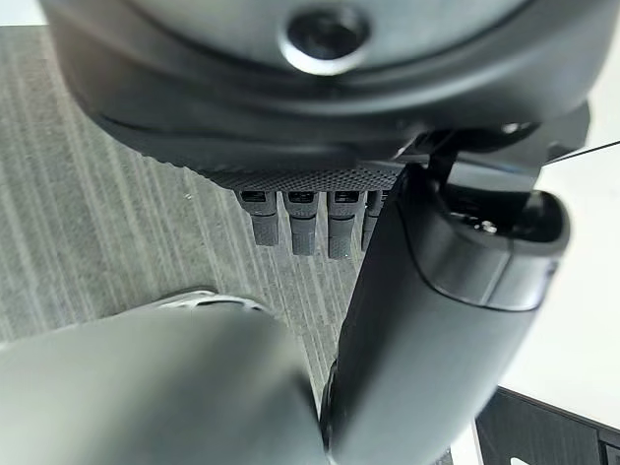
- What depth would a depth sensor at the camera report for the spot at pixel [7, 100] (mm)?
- It's 450 mm away.
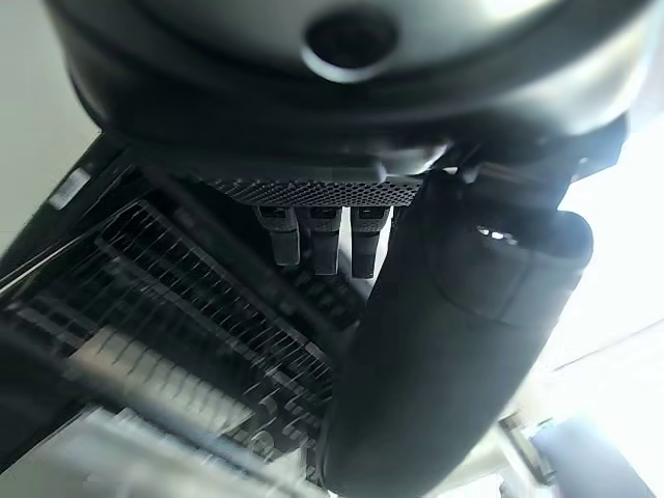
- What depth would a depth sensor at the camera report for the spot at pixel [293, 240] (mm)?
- It's 172 mm away.
